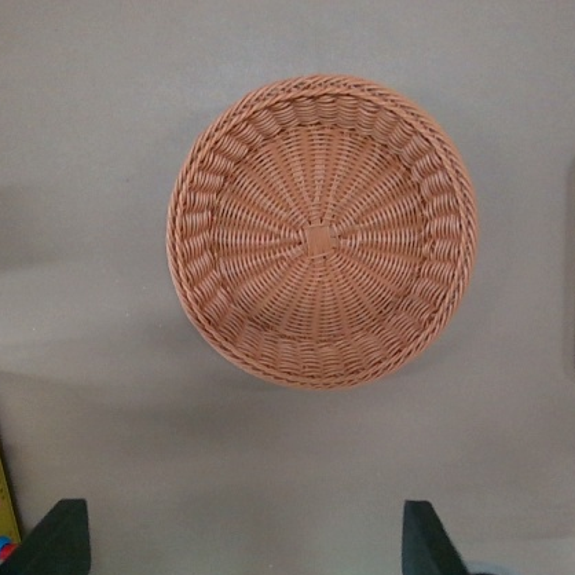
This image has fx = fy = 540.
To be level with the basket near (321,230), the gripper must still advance 0.396 meters.
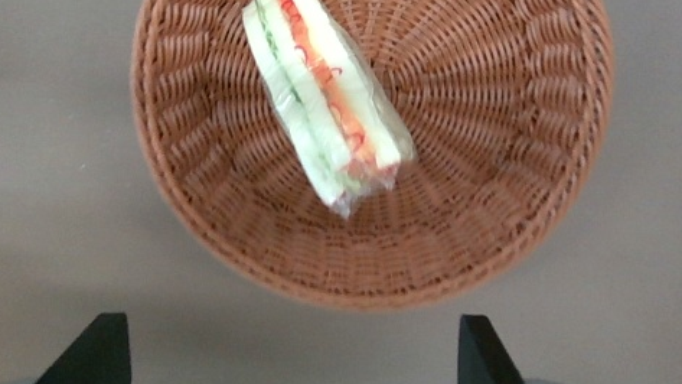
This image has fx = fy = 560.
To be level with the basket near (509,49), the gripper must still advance 0.221 meters.
